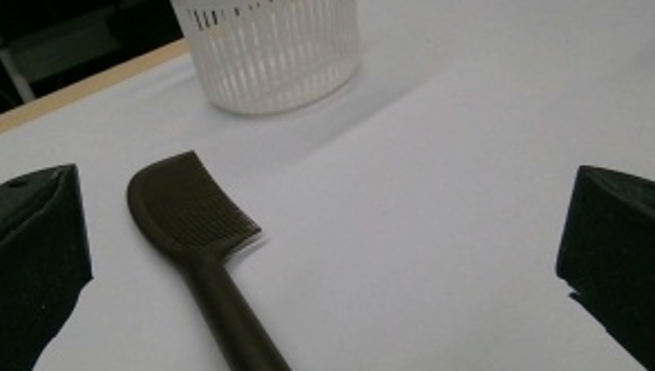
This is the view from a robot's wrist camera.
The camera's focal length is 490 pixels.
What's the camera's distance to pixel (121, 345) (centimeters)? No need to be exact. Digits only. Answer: 20
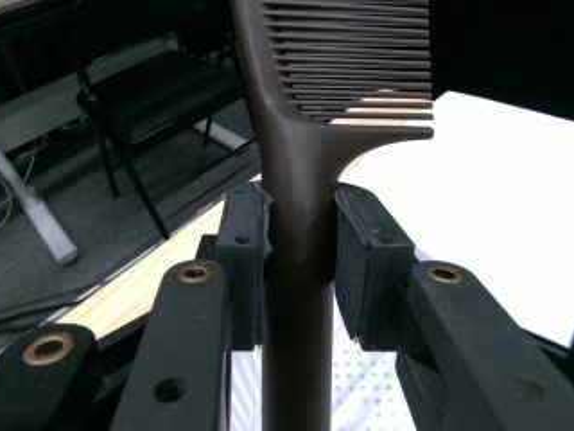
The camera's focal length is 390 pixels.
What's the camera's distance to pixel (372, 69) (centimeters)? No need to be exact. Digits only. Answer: 10
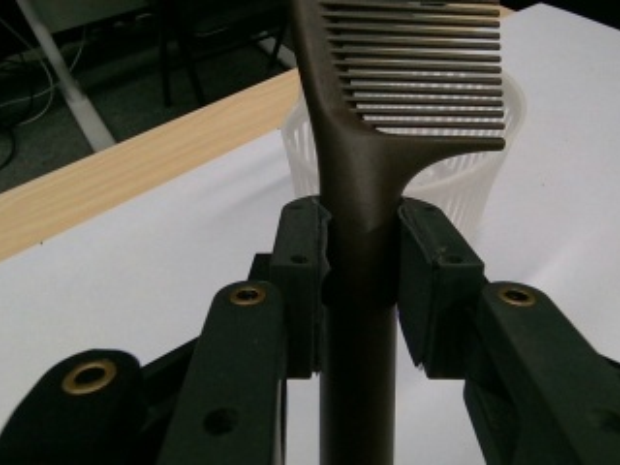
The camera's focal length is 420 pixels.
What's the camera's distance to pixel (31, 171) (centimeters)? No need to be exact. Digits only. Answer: 133
